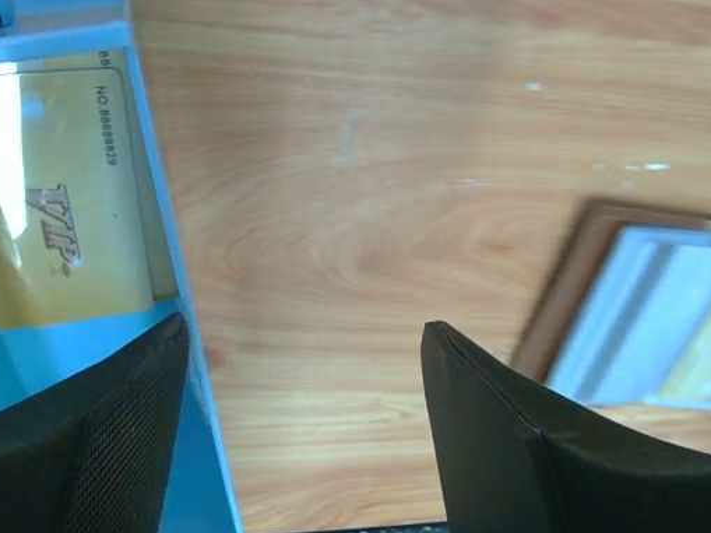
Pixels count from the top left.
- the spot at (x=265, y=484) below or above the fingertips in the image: below
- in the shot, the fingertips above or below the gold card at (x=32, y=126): below
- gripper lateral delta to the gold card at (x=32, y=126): left by 8.4 centimeters
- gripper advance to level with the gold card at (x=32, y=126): 6.1 centimeters
